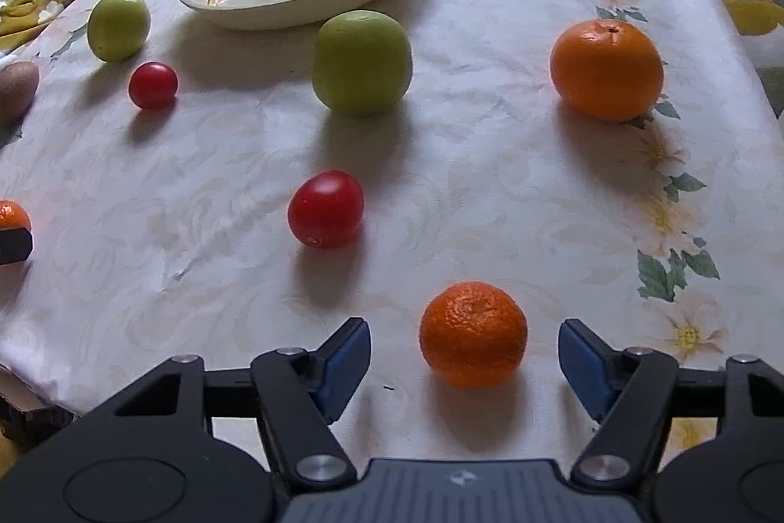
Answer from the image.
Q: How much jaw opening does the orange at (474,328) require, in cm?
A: roughly 3.4 cm
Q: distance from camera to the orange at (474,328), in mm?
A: Approximately 147 mm.
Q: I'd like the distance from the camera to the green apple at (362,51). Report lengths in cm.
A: Close to 20.8 cm.
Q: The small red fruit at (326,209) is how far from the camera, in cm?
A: Looks like 18.0 cm.
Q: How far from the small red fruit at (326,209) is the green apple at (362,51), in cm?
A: Close to 7.8 cm.
